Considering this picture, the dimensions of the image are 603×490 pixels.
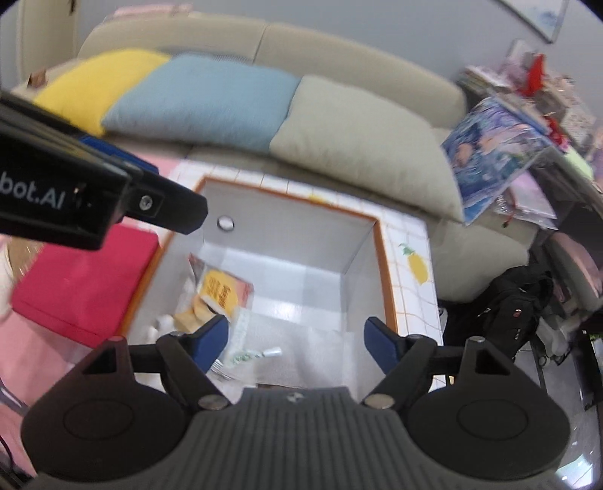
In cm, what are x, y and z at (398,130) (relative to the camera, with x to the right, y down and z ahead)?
(23.4, -29.1, 59.0)

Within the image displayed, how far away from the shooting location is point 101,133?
0.487m

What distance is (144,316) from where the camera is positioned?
197 mm

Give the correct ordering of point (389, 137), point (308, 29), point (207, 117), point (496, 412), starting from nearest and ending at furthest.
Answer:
point (496, 412) < point (207, 117) < point (389, 137) < point (308, 29)

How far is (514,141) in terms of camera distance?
0.507 metres

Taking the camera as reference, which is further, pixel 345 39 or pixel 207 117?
pixel 345 39

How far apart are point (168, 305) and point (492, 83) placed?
135.9 centimetres

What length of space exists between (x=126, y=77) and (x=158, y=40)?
0.599 meters

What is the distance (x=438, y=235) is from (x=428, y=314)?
0.948 feet

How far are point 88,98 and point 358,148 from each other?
65.6 cm

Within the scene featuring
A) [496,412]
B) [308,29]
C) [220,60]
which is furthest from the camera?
[308,29]

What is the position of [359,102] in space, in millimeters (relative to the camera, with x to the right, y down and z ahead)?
(155, -385, 632)

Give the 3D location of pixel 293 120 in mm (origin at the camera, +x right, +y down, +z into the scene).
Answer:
(-11, -272, 527)

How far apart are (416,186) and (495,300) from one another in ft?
1.235

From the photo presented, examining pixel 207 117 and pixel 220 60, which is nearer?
pixel 207 117

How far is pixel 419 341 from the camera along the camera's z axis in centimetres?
8.7

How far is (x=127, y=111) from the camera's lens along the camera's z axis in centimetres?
47.4

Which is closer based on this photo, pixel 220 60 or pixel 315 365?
pixel 315 365

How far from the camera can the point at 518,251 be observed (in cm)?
65.9

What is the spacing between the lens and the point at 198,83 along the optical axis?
1.754ft

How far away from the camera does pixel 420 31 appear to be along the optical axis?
2.982 ft

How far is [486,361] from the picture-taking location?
0.228 ft

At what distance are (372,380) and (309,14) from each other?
1372 mm
